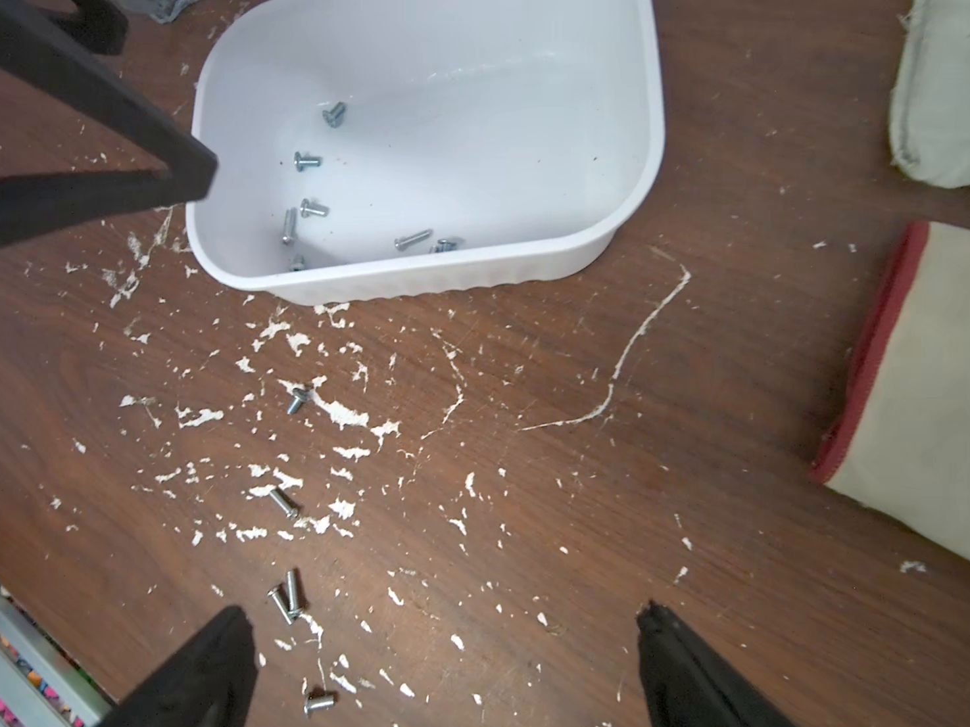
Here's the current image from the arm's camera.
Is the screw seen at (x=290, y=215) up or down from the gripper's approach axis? In the gripper's own frame, the vertical direction toward the screw seen at (x=290, y=215) is up.
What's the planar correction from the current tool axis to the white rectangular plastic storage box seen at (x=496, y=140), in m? In the tool frame, pointing the fingers straight at the white rectangular plastic storage box seen at (x=496, y=140) calls for a shift of 0.032 m to the right and 0.091 m up.
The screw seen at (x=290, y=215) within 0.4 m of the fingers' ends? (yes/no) yes
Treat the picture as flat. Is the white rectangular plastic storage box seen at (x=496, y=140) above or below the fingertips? In the picture, the white rectangular plastic storage box seen at (x=496, y=140) is above the fingertips.
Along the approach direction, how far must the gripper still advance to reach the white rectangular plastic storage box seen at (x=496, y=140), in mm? For the fingertips to be even with the white rectangular plastic storage box seen at (x=496, y=140), the arm must advance 247 mm.
